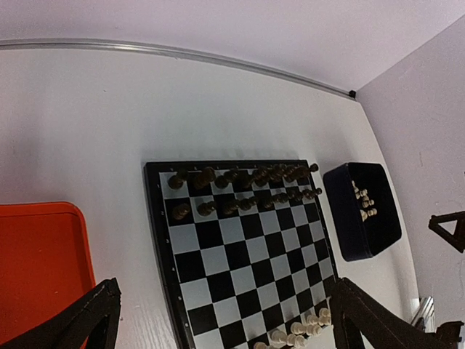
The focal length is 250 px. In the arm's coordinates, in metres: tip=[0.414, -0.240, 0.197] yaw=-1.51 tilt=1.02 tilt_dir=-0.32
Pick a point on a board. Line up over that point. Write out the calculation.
Board: pixel (245, 274)
Spot straight below the gripper: (137, 285)
Gap right in the image ~ 0.127 m
Gap up in the image ~ 0.019 m
Image right, in the arm's axes = (cos(yaw), sin(yaw)) = (cos(-1.51), sin(-1.51)) = (0.061, -0.998)
Image up, in the arm's axes = (-sin(yaw), cos(yaw)) = (0.998, 0.061)
Move = gap right * image right + gap up * image up = 0.127 * (0.061, -0.998) + 0.019 * (0.998, 0.061) = (0.027, -0.126) m
New position = tip + move = (0.414, -0.240) + (0.027, -0.126) = (0.441, -0.366) m
Distance to move = sqrt(0.027**2 + (-0.126)**2) = 0.129 m
Lined up before the move (within 0.02 m)? 0.129 >= 0.02, so no
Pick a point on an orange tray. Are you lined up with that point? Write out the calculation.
Orange tray: pixel (46, 265)
Spot straight below the gripper: (137, 285)
Gap right in the image ~ -0.102 m
Gap up in the image ~ 0.005 m
Image right, in the arm's axes = (cos(yaw), sin(yaw)) = (cos(-1.51), sin(-1.51)) = (0.061, -0.998)
Image up, in the arm's axes = (-sin(yaw), cos(yaw)) = (0.998, 0.061)
Move = gap right * image right + gap up * image up = -0.102 * (0.061, -0.998) + 0.005 * (0.998, 0.061) = (-0.001, 0.102) m
New position = tip + move = (0.414, -0.240) + (-0.001, 0.102) = (0.413, -0.138) m
Distance to move = sqrt((-0.001)**2 + 0.102**2) = 0.102 m
Lined up (within 0.02 m)? 0.102 >= 0.02, so no
